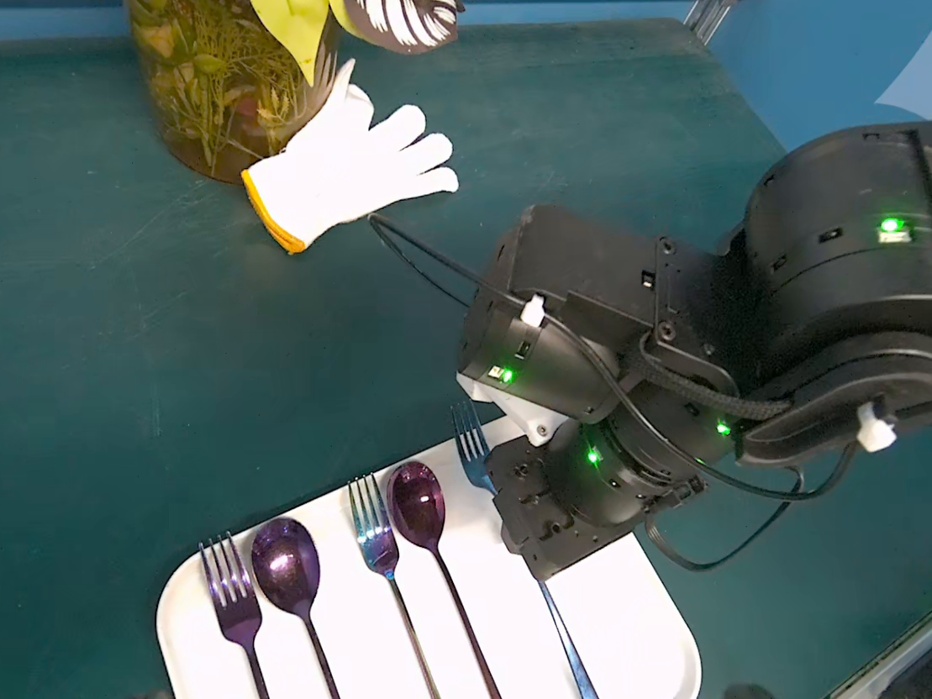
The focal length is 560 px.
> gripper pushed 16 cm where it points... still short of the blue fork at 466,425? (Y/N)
Y.
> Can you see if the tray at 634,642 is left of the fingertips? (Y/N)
N.
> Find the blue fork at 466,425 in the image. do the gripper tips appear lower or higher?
Lower.
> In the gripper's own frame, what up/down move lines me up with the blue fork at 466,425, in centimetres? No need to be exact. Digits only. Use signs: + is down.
13
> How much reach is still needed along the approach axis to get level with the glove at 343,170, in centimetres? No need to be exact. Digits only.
43
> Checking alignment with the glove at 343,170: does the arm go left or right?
left
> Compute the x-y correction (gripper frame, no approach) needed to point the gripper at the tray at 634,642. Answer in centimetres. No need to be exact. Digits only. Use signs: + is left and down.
(-13, 24)
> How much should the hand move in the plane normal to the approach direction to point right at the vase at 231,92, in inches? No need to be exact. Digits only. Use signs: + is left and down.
(6, -3)
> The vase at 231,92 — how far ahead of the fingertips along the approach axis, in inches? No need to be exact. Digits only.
15
